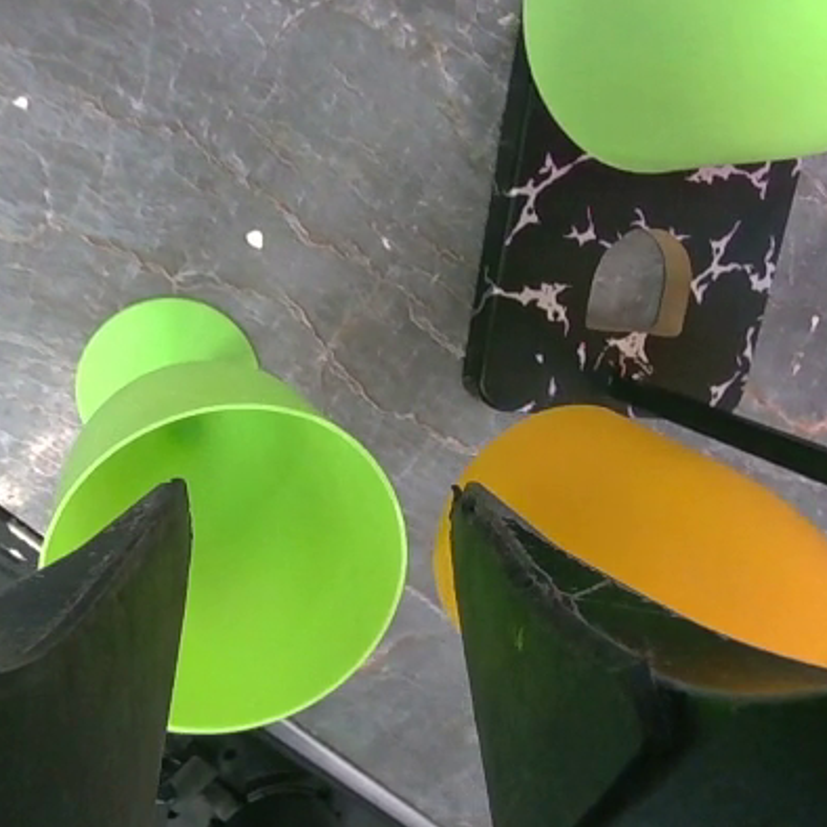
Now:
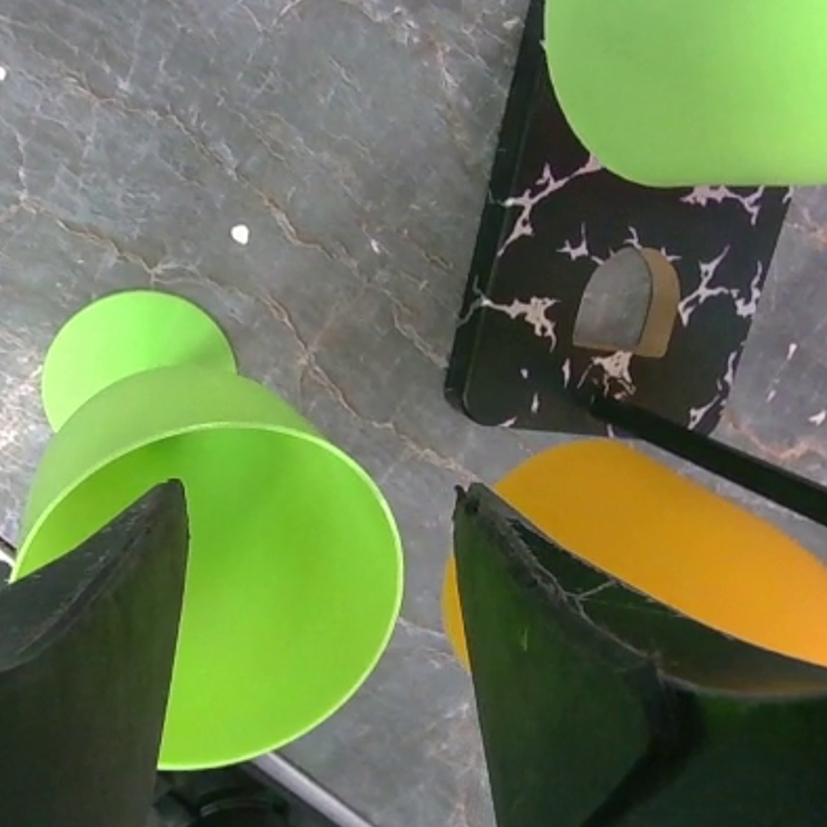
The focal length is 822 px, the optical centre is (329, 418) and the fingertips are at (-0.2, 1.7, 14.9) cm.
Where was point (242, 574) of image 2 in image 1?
[262, 557]
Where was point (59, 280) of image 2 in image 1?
[87, 292]
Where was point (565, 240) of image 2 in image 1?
[572, 226]
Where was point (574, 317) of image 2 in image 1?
[585, 301]
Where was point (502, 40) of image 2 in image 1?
[499, 37]
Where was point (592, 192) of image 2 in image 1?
[597, 177]
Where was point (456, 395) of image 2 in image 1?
[474, 383]
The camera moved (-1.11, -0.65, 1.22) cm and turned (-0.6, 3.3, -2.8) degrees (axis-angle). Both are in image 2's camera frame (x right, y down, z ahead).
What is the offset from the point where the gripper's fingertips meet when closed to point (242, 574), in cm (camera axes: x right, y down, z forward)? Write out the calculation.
Same point in image 1: (262, 557)
Lens distortion: small
With the camera's turn undone = (262, 557) rotated by (0.6, -3.3, 2.8) degrees = (208, 544)
Parallax in x = 208 - 242 = -34 px
Pixels from centre = 208 - 329 = -121 px
Depth = (focal length · move right - pixels from centre · move ahead) / parallax = (822 · (-1.11) - (-121) · 1.22) / (-34) = (-912.42 - (-147.62)) / (-34) = -764.8 / (-34) = 22.5 cm
Right of the camera = (x - centre x) · depth / focal length = (242 - 329) · 22.5 / 822 = -2.4 cm
Down from the camera = (y - centre y) · depth / focal length = (574 - 418) · 22.5 / 822 = 4.3 cm
From the fingertips = (right, down, depth) - fingertips = (-2.4, 4.3, 22.5) - (-0.2, 1.7, 14.9) = (-2.2, 2.6, 7.6) cm
Would closing now pinch that exact spot? no
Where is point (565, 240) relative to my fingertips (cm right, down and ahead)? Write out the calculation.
Same point in image 1: (572, 226)
Lens distortion: small
With the camera's turn undone = (572, 226) rotated by (0.6, -3.3, 2.8) degrees = (531, 231)
Parallax in x = 531 - 565 = -34 px
Pixels from centre = 531 - 329 = 202 px
Depth = (focal length · move right - pixels from centre · move ahead) / parallax = (822 · (-1.11) - 202 · 1.22) / (-34) = (-912.42 - 246.44) / (-34) = -1158.86 / (-34) = 34.1 cm
Right of the camera = (x - centre x) · depth / focal length = (565 - 329) · 34.1 / 822 = 9.8 cm
Down from the camera = (y - centre y) · depth / focal length = (240 - 418) · 34.1 / 822 = -7.4 cm
From the fingertips = (right, down, depth) - fingertips = (9.8, -7.4, 34.1) - (-0.2, 1.7, 14.9) = (10.0, -9.1, 19.2) cm
Would closing now pinch that exact spot? no
